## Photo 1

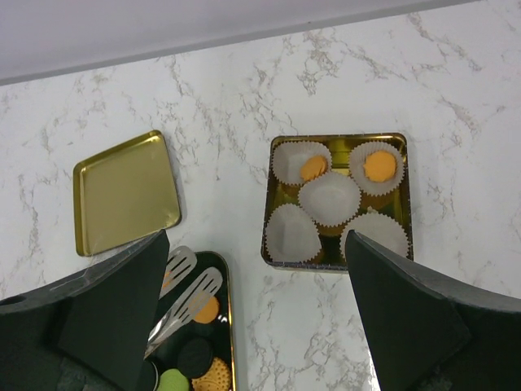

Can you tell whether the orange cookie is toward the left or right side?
Right.

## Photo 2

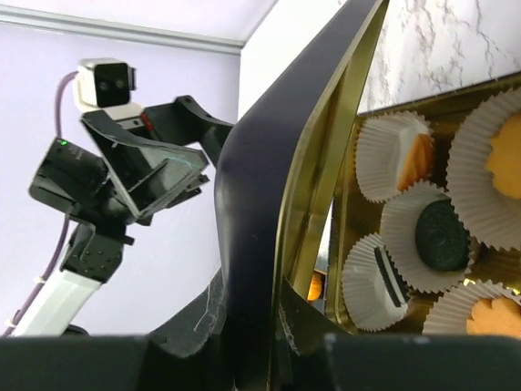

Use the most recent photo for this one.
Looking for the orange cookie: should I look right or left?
Right.

